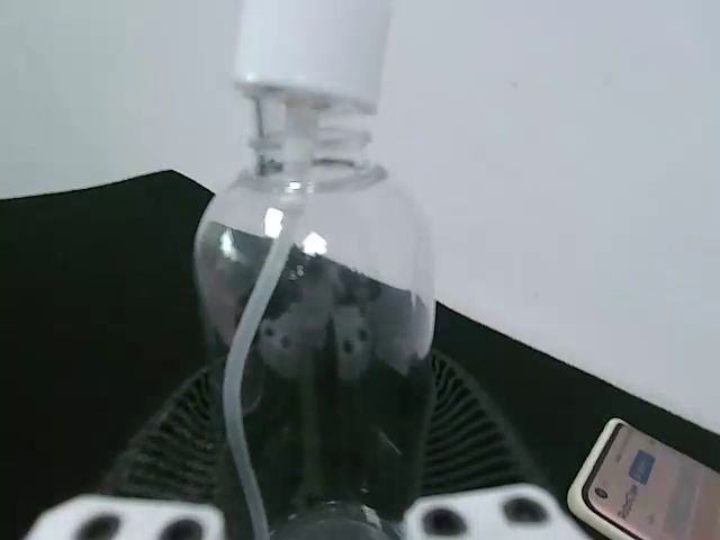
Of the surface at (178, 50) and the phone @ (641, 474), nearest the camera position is the phone @ (641, 474).
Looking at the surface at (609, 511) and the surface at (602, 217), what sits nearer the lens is the surface at (609, 511).
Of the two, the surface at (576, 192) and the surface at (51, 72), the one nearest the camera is the surface at (576, 192).
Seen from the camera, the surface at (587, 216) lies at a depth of 32.1 centimetres.
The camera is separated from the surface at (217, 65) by 42.4 centimetres.
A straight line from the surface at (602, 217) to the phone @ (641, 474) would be 15.2 centimetres long.
